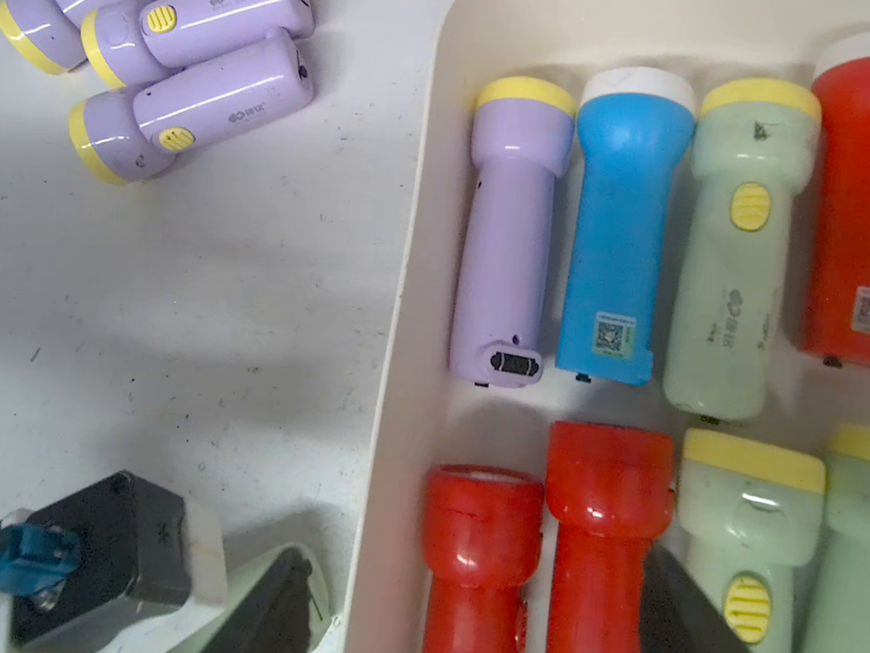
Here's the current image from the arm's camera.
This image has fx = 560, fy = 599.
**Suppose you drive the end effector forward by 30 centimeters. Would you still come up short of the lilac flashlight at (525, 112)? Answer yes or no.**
No.

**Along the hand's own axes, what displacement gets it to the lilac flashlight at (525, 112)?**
Right 1.9 centimeters / up 3.6 centimeters / forward 17.0 centimeters.

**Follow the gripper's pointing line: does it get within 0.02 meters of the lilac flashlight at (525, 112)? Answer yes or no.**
No.

